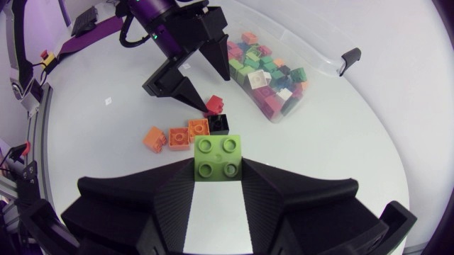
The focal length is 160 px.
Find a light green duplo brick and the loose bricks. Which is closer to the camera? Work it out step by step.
Light green duplo brick: at (218, 157), depth ~ 9.9 cm
Loose bricks: at (177, 136), depth ~ 24.6 cm
Comparison: 9.9 < 24.6
Closer: light green duplo brick
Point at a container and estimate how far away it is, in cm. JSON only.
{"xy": [333, 71], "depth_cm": 13.9}
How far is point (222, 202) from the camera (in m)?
0.217
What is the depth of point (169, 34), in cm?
17.1
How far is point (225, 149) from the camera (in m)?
0.098
